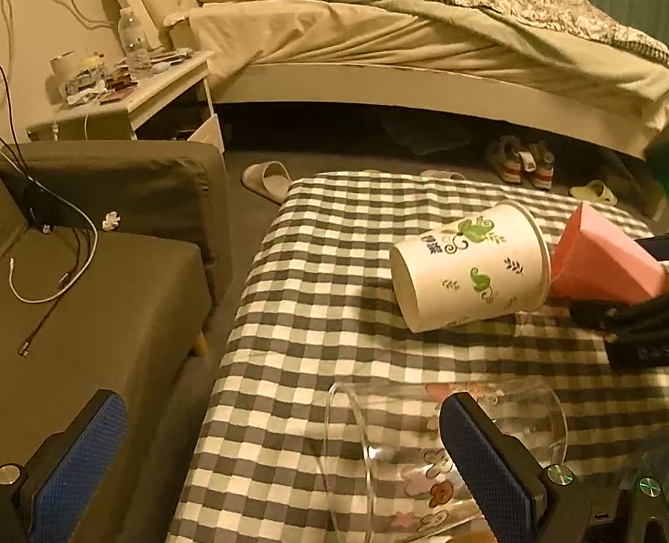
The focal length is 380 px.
How much farther from the viewer is the nightstand near (130,105) than point (260,311) (inches)? A rough figure will do.
Roughly 19 inches
What depth would a depth sensor at the camera report for point (507,58) (inches)? A rough figure will do.
Roughly 38 inches
Which one is more distant from the lens: the checked table near (309,308) or point (112,41)?
Point (112,41)
How much distance lies between point (506,213) and point (193,10), point to point (inches)? A rough figure will do.
Roughly 54 inches
